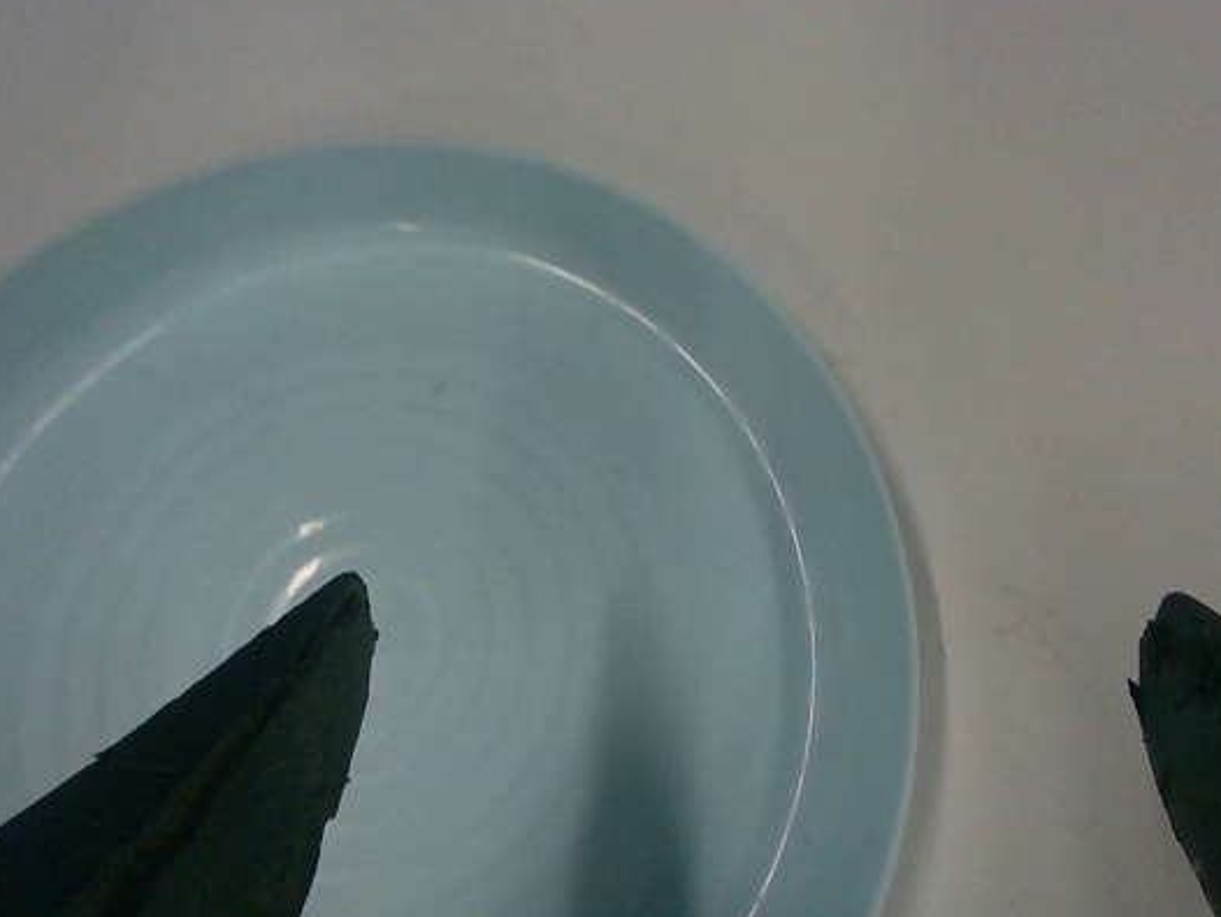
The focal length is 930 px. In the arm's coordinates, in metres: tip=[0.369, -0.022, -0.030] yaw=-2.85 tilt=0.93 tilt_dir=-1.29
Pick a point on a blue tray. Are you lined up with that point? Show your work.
Blue tray: pixel (449, 544)
Going straight down, the gripper lands at: (719, 677)
Gap right in the image ≈ -0.048 m
Gap up in the image ≈ 0.023 m
Image right, in the arm's axes = (cos(yaw), sin(yaw)) = (cos(-2.85), sin(-2.85)) = (-0.958, -0.287)
Image up, in the arm's axes = (-sin(yaw), cos(yaw)) = (0.287, -0.958)
Move = gap right · image right + gap up · image up = -0.048 · (-0.958, -0.287) + 0.023 · (0.287, -0.958) = (0.053, -0.008) m
Goal = tip + move = (0.369, -0.022) + (0.053, -0.008) = (0.422, -0.030) m
Length of the move = √(0.053² + (-0.008)²) = 0.054 m
Lined up (within 0.02 m)? 0.054 ≥ 0.02, so no
